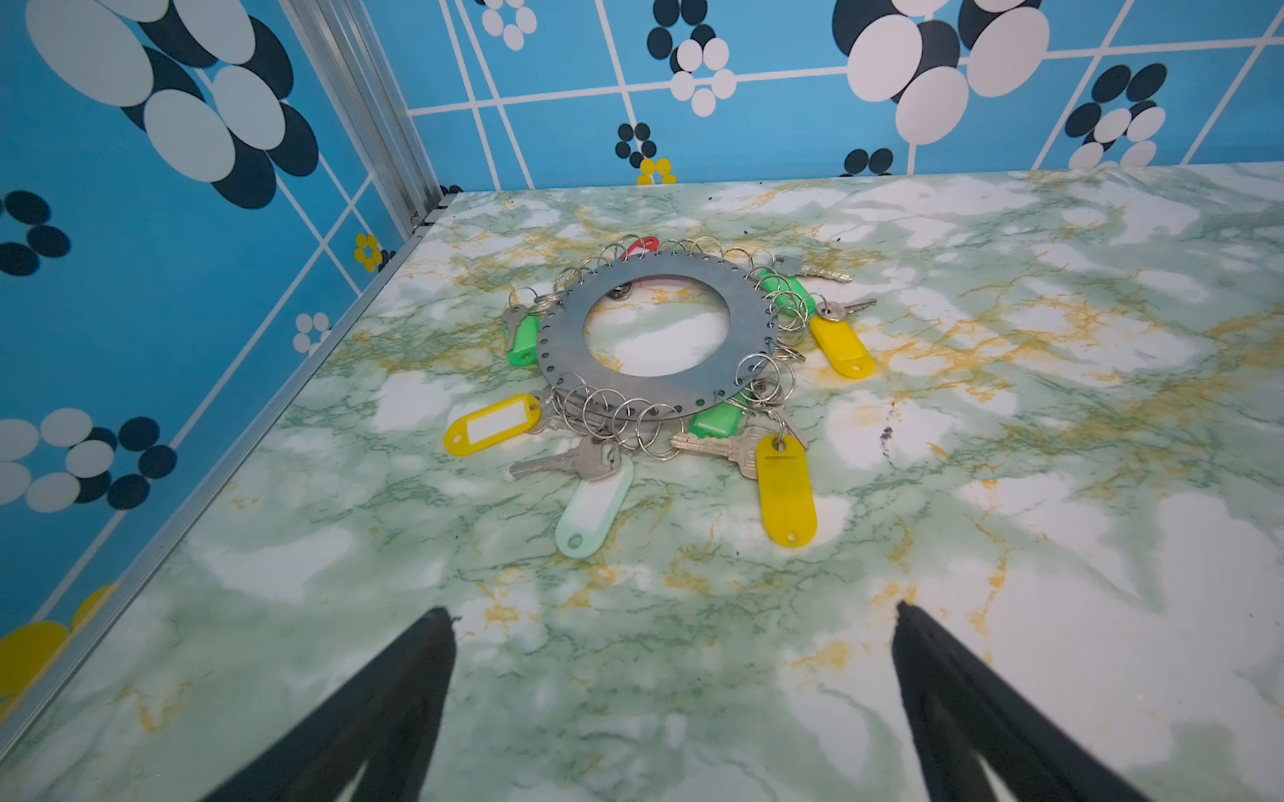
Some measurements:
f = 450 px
Horizontal move in the image needed to bring the green tag near (528,329) to the key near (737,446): right.
toward the green tag near (528,329), the camera-relative depth direction for the yellow tag near (786,496): farther
Since the green tag near (528,329) won't move, the yellow tag near (786,496) must go to the left in the image to meet it.
Looking at the image, the green tag near (528,329) is positioned relative to the yellow tag near (786,496) in this vertical direction: up.
